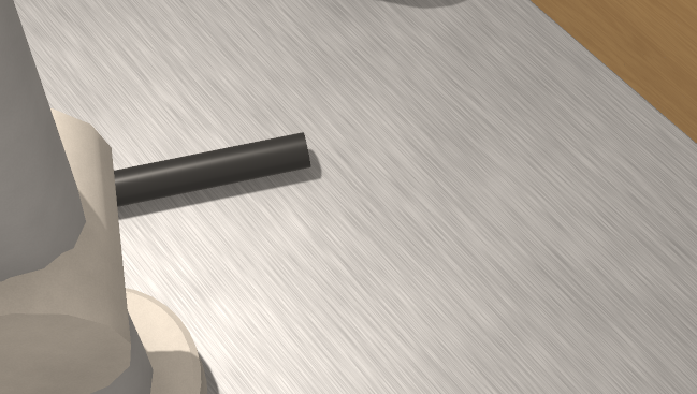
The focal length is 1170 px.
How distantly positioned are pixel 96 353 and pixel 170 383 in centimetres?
15.8

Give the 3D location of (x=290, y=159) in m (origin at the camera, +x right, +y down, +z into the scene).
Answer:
(-0.039, -0.025, 0.790)

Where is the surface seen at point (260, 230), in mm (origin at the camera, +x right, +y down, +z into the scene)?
(-59, 22, 786)

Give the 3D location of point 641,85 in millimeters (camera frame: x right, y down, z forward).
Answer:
(306, -117, 1222)

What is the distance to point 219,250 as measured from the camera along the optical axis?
0.779 metres

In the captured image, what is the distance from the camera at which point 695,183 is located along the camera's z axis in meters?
0.792

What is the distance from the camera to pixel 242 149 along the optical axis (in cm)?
79.0

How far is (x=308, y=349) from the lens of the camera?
2.427 feet

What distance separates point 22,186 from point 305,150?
343mm

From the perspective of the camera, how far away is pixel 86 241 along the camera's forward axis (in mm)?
535

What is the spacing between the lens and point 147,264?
776 mm

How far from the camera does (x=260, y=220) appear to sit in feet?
2.592

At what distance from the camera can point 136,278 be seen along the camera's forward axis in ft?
2.529

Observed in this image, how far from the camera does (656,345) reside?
2.402ft
